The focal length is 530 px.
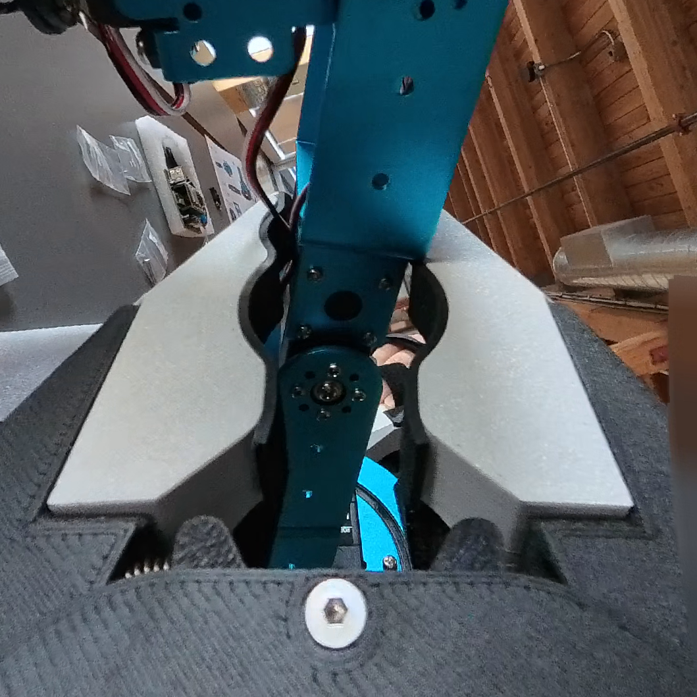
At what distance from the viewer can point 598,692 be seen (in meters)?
0.052

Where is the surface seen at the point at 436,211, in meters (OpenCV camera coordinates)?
(0.017, -0.027, 0.096)

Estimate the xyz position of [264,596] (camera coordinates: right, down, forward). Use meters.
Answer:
(-0.008, 0.023, 0.057)

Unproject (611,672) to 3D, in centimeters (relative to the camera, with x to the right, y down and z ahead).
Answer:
(2.3, 2.7, 5.3)

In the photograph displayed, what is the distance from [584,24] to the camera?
3.633m

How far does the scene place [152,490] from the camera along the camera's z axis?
70mm

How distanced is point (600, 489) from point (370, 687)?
0.035 meters

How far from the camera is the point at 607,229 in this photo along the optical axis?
331.6cm

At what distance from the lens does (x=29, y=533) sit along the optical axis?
66 mm

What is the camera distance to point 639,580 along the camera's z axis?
0.062 m

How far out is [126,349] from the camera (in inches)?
3.43

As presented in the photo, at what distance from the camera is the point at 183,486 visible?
0.070 metres

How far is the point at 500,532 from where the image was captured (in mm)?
69

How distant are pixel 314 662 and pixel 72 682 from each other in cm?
2.1
